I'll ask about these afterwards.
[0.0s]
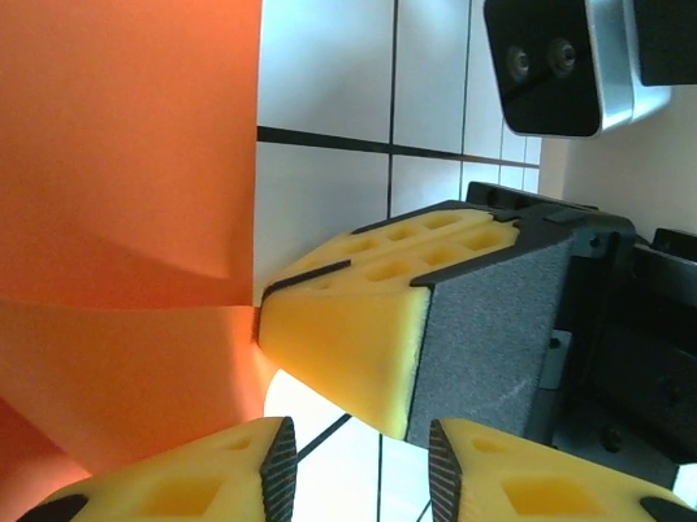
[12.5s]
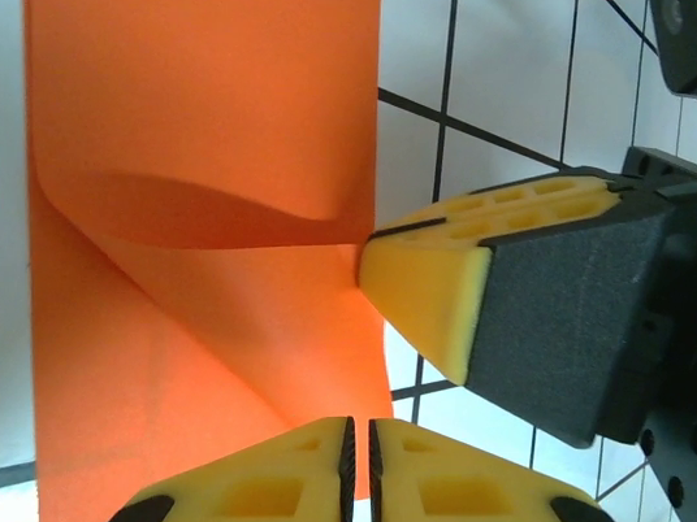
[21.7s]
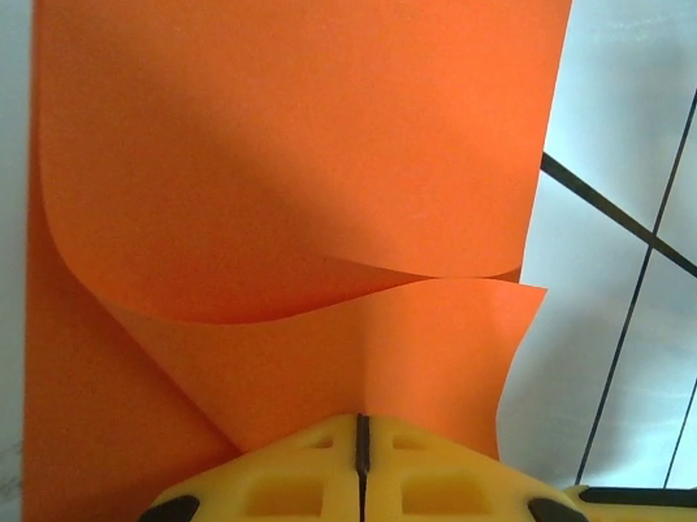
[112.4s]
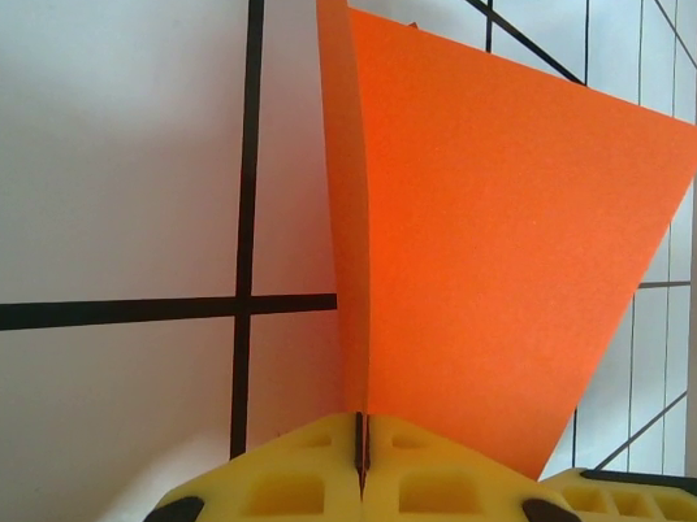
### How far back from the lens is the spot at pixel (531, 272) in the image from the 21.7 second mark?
around 0.12m

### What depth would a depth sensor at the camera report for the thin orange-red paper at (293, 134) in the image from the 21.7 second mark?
around 0.07m

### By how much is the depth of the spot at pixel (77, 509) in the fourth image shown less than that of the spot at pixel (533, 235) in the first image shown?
0.03m

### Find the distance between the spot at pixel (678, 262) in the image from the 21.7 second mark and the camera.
around 0.19m

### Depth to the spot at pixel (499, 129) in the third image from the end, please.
around 0.21m

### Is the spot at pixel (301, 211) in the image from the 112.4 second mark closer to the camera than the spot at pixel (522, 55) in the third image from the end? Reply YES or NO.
YES

